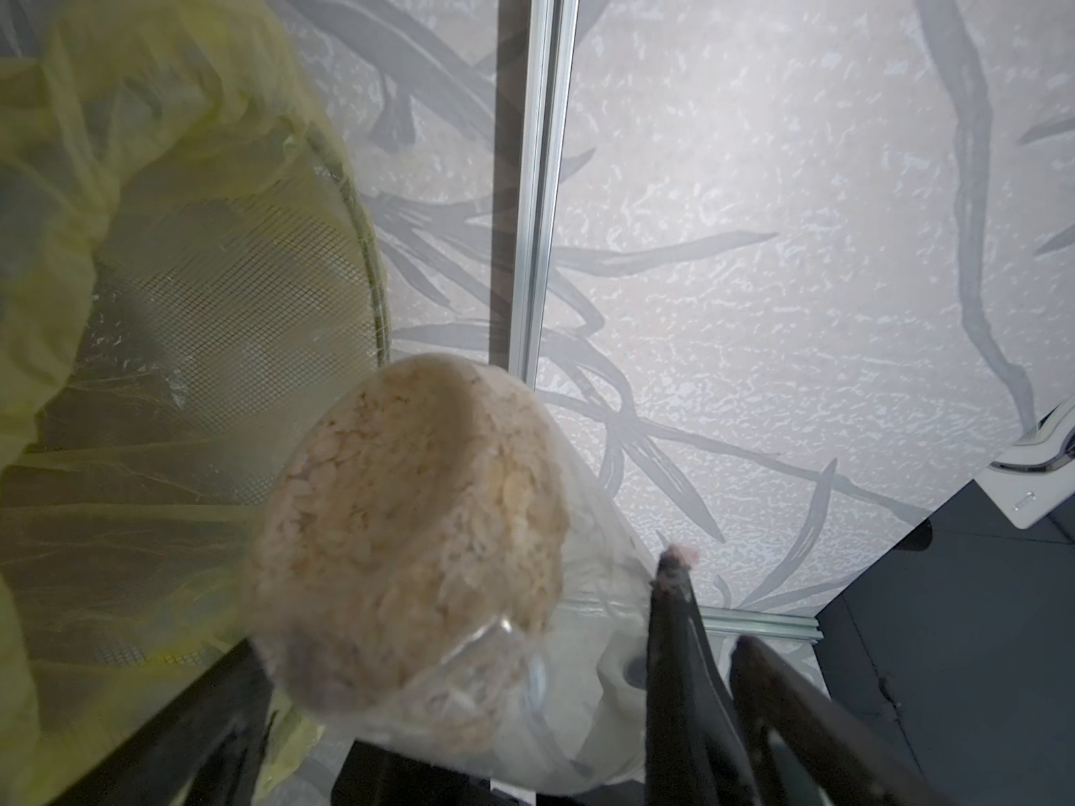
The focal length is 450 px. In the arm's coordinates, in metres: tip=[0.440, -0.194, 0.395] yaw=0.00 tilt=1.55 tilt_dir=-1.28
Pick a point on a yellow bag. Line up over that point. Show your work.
Yellow bag: pixel (60, 177)
Spot straight below the gripper: (34, 617)
Offset right in the picture ≈ 0.083 m
Offset up in the picture ≈ -0.005 m (measured parallel to the ground, though from here the point appears above the landing spot)
Picture right, in the arm's axes = (cos(yaw), sin(yaw)) = (cos(0.00), sin(0.00)) = (1.000, 0.000)
Picture up, in the arm's axes = (-sin(yaw), cos(yaw)) = (0.000, 1.000)
Move = offset right × picture right + offset up × picture up = 0.083 × (1.000, 0.000) + (-0.005) × (0.000, 1.000) = (0.083, -0.005) m
New position = tip + move = (0.440, -0.194) + (0.083, -0.005) = (0.523, -0.199) m
Distance to move = √(0.083² + (-0.005)²) = 0.083 m
Lined up before the move (within 0.02 m)? 0.083 ≥ 0.02, so no
